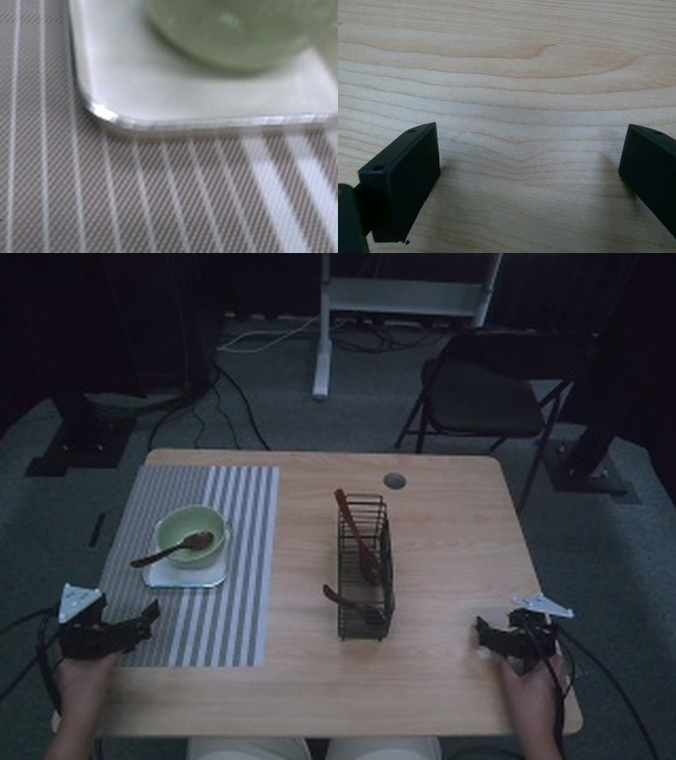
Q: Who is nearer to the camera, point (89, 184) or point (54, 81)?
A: point (89, 184)
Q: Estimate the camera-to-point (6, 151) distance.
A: about 17.8 centimeters
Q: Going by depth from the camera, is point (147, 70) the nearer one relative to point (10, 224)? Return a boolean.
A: false
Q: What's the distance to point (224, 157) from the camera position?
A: about 19.5 centimeters
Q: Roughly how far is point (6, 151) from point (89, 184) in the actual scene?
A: about 3.8 centimeters
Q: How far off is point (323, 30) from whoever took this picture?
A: about 19.6 centimeters
